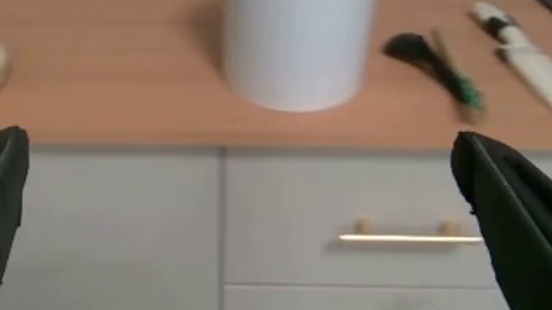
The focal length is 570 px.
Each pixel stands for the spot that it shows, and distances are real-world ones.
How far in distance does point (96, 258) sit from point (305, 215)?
0.804 feet

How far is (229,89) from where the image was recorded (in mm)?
572

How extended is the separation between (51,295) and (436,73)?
1.705ft

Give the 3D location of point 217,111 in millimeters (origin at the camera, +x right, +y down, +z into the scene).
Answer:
(-57, -41, 538)

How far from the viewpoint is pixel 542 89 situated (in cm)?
60.2

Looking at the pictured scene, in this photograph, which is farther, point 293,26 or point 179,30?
point 179,30

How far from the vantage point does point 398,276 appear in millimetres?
675

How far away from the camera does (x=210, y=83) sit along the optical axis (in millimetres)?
578

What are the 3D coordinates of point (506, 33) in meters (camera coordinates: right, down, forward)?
(0.262, -0.139, 0.689)

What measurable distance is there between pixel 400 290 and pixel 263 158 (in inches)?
10.37

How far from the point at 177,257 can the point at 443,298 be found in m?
0.324

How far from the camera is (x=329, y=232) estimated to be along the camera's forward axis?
621 mm

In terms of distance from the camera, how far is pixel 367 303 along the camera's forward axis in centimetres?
70.3

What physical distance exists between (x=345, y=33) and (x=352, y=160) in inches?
4.82

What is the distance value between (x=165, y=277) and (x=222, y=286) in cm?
6.9

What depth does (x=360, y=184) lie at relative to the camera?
0.580 metres

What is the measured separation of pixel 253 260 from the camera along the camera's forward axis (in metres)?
0.643

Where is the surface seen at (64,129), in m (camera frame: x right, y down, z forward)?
(-0.194, -0.024, 0.501)

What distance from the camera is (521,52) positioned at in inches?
25.76
